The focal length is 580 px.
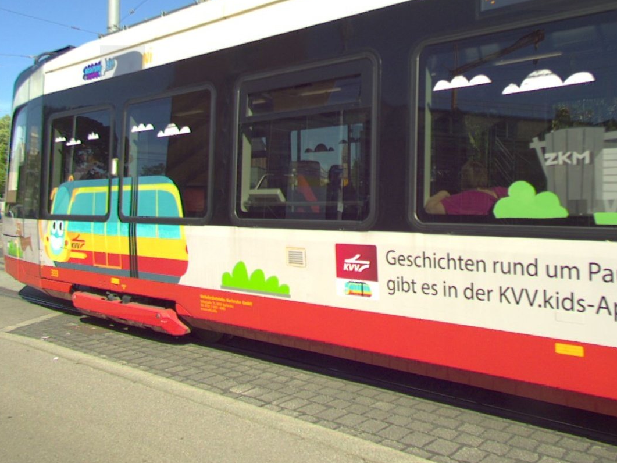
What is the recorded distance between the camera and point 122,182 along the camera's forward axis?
613 centimetres

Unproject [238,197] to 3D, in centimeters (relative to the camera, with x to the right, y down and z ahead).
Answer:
(-60, -28, 499)

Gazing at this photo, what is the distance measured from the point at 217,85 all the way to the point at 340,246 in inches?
78.7

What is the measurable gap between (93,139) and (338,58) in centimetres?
356

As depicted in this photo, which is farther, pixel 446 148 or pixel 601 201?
pixel 446 148

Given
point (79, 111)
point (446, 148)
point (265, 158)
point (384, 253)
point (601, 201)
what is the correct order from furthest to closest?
point (79, 111), point (265, 158), point (384, 253), point (446, 148), point (601, 201)

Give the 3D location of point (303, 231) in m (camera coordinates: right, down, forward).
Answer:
(-0.03, 0.00, 4.44)

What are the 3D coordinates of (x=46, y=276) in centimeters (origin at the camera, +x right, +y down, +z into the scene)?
(-322, 53, 732)

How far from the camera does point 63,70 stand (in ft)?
23.0

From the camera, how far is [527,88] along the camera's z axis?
11.1 ft

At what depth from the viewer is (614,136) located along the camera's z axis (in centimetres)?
299

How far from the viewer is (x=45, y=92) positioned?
7.44m

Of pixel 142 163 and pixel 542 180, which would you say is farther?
pixel 142 163

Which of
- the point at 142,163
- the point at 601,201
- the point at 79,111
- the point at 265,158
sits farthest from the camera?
the point at 79,111

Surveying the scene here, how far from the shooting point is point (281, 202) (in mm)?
4711

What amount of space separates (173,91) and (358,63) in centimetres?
211

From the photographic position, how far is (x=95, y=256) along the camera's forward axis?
6528 mm

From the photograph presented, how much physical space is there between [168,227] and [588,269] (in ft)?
12.4

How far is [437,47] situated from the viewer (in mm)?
3643

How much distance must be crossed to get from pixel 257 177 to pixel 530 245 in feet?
7.44

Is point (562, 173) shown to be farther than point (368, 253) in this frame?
No

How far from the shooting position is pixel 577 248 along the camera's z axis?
3153 millimetres

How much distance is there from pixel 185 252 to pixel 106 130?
6.23ft
